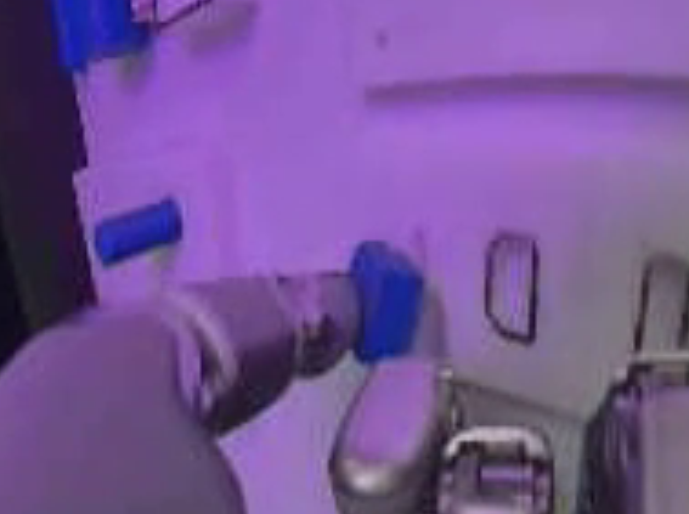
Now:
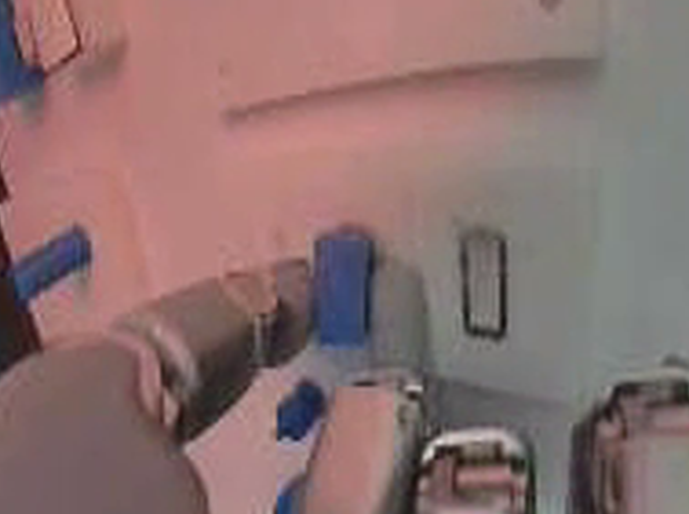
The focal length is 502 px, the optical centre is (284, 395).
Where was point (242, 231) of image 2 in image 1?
[373, 226]
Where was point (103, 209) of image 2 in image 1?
[202, 183]
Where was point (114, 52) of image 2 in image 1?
[241, 15]
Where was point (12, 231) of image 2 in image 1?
[88, 196]
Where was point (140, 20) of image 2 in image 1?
out of view
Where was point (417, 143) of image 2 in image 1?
[602, 155]
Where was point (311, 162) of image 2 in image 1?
[473, 157]
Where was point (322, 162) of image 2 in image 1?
[486, 159]
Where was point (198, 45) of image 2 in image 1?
[351, 9]
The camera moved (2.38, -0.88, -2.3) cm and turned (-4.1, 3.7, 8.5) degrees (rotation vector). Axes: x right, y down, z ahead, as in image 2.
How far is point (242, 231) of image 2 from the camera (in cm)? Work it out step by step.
In image 1: (373, 226)
Lens distortion: too large to triangulate
Depth ≈ 16.2 cm
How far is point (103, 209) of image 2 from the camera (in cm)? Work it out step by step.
In image 1: (202, 183)
Lens distortion: too large to triangulate
Depth ≈ 20.5 cm
